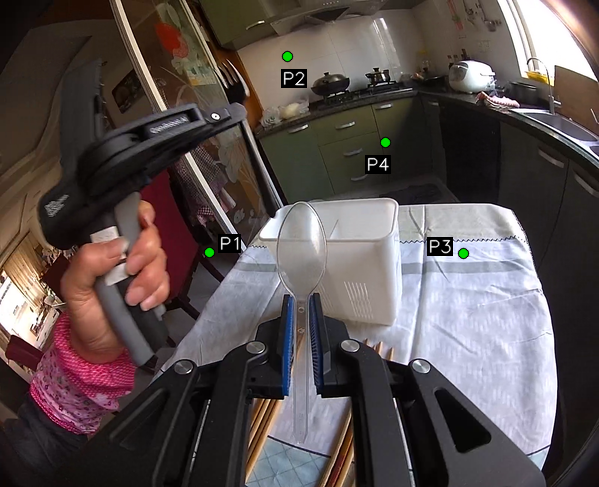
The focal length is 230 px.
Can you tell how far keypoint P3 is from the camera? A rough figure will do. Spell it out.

Thirty-one centimetres

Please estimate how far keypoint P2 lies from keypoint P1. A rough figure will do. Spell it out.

Two hundred centimetres

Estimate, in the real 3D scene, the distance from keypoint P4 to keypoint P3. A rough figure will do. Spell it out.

One hundred fifty-two centimetres

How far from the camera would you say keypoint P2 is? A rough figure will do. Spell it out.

One hundred fifty-five centimetres

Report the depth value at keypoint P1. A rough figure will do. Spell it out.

Two hundred twelve centimetres

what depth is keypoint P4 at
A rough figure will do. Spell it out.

One hundred fifty-three centimetres

